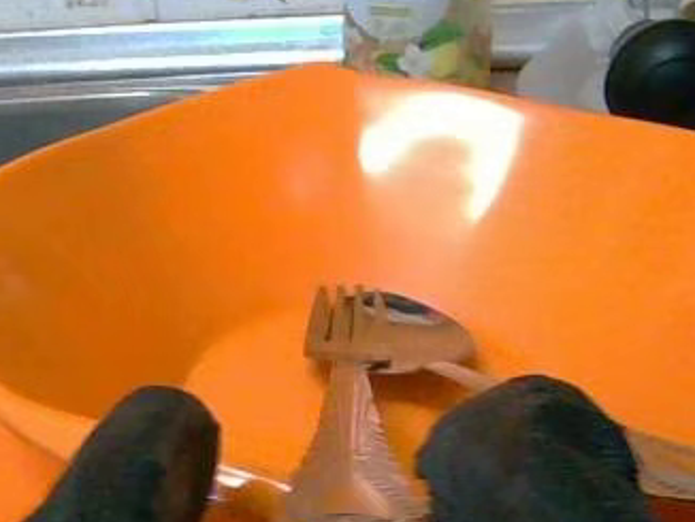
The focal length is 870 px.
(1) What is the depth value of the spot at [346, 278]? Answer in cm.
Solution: 26.5
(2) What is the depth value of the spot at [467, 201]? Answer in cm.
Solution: 26.6
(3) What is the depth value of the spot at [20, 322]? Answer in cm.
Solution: 18.0
